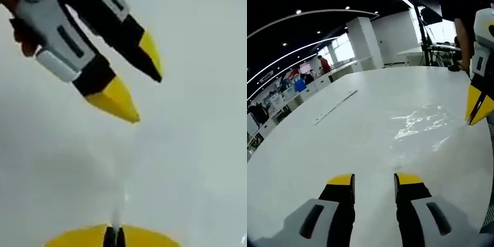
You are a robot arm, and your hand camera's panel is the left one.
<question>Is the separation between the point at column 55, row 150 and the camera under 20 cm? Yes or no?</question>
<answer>no</answer>
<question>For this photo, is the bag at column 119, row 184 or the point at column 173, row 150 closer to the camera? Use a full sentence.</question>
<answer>Comparing the bag at column 119, row 184 and the point at column 173, row 150, the smaller distance from the camera belongs to the bag at column 119, row 184.</answer>
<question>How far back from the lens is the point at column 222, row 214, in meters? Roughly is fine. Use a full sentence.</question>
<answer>Along the camera's viewing axis, the point at column 222, row 214 is 0.24 m out.</answer>
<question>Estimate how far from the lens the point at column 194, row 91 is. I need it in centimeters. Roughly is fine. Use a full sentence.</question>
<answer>The z-distance from the camera to the point at column 194, row 91 is 37 cm.</answer>
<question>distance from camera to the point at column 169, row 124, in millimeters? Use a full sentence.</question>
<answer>The point at column 169, row 124 lies at roughly 313 mm from the camera.</answer>
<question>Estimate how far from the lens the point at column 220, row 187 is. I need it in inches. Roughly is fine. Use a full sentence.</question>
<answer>The distance from the camera to the point at column 220, row 187 is 10 in.</answer>
